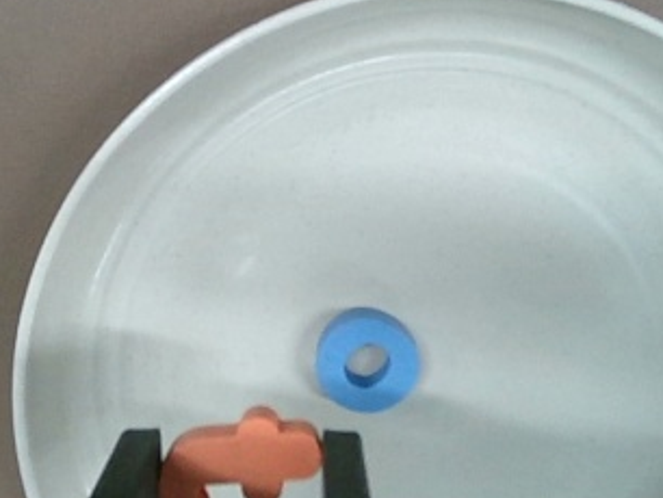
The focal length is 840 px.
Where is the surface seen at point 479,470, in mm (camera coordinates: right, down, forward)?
(38, 57, 224)

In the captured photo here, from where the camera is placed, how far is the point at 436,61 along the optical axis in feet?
0.627

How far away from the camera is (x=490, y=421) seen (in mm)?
220

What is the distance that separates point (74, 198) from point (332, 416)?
87 mm

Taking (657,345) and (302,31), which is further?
(657,345)

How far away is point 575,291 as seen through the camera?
0.695 ft

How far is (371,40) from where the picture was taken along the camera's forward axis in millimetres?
186

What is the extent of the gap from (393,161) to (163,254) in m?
0.060

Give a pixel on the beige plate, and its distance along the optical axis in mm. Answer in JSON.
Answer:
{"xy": [577, 200], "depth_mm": 206}

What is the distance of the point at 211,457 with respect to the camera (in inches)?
5.95

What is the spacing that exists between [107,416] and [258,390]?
0.125ft

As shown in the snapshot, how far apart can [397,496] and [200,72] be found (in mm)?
122

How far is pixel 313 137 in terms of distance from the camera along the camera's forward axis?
0.649 ft

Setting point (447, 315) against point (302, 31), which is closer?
point (302, 31)

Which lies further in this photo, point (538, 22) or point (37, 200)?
point (37, 200)

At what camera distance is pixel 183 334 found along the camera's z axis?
0.209 meters

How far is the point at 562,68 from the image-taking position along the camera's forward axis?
19.0 centimetres

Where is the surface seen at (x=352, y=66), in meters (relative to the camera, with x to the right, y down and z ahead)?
(0.005, -0.042, 0.190)
